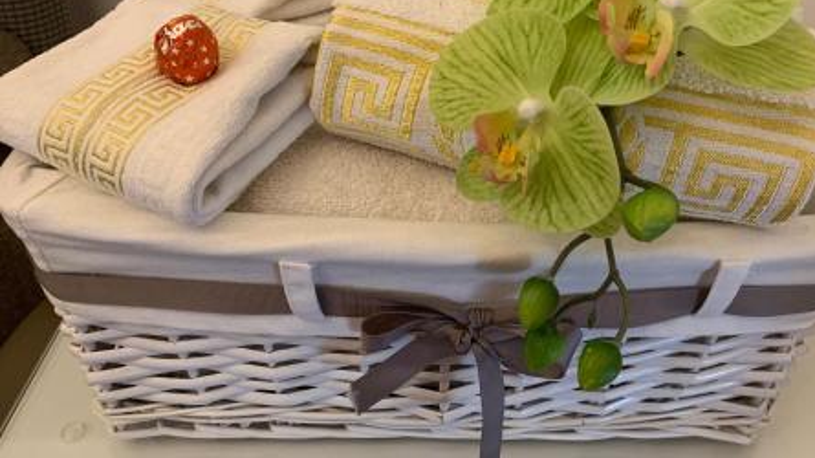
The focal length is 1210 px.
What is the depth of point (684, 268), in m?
0.57
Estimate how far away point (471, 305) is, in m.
0.58
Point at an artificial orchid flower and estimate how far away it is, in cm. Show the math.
Location: (528, 121)
Opposite edges: (478, 22), (583, 229)
Span in the image = sqrt((583 - 478)**2 + (229 - 22)**2) = 232 px
Physical span ~ 9.6 cm
Depth = focal length * physical span / span in the image = 1210 * 9.6 / 232 = 50.1 cm
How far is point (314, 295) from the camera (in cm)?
56.8
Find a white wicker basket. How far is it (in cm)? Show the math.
Location: (431, 398)
Opposite edges: (90, 381), (777, 392)
Span in the image = sqrt((777 - 90)**2 + (392 - 381)**2) = 687 px
Physical span ~ 34.9 cm
Depth = focal length * physical span / span in the image = 1210 * 34.9 / 687 = 61.5 cm
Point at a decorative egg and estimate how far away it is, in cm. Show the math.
Location: (185, 50)
Opposite edges: (173, 19), (200, 81)
Span in the image = sqrt((200 - 173)**2 + (81 - 19)**2) = 68 px
Physical span ~ 3.3 cm
Depth = focal length * physical span / span in the image = 1210 * 3.3 / 68 = 58.7 cm
